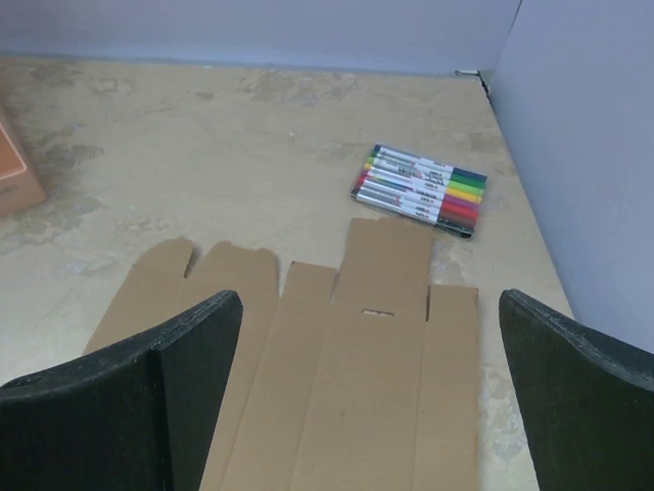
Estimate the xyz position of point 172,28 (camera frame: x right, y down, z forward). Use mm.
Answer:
(-214, -304, 648)

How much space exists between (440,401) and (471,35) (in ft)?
1.790

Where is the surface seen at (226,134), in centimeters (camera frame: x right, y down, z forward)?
(-12.2, -13.7, 56.5)

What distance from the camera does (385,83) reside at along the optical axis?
64.8cm

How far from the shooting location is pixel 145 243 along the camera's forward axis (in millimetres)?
462

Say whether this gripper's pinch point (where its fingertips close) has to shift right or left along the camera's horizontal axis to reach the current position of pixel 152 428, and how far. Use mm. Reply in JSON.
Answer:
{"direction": "left", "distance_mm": 50}

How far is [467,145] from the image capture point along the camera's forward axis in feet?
1.882

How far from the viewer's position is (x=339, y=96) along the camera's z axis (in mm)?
624

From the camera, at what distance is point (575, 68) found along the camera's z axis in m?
0.469

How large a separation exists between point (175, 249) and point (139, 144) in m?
0.168

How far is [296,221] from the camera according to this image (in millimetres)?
485

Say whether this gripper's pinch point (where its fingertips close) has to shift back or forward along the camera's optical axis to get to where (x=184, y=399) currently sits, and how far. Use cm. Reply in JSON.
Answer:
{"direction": "back", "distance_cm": 4.0}

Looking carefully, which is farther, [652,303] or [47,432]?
[652,303]

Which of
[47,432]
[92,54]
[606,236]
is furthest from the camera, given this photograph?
[92,54]

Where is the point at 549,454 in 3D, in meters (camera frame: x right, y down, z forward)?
(0.055, 0.051, 0.102)

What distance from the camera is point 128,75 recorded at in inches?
24.70

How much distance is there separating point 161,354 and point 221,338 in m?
0.037

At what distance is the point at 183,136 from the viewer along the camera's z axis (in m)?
0.560

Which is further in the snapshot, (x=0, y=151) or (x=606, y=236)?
(x=0, y=151)

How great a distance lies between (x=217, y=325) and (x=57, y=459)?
0.208 ft

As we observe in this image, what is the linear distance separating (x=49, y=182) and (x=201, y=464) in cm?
48.3

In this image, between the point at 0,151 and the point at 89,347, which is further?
the point at 0,151

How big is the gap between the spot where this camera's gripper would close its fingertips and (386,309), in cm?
28.1

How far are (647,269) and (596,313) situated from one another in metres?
0.081

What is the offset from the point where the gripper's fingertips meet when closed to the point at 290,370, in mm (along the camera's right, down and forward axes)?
(-44, 90, 237)

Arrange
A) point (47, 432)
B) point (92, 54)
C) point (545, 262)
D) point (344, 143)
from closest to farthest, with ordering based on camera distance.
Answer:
1. point (47, 432)
2. point (545, 262)
3. point (344, 143)
4. point (92, 54)

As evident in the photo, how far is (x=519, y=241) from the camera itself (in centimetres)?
47.9
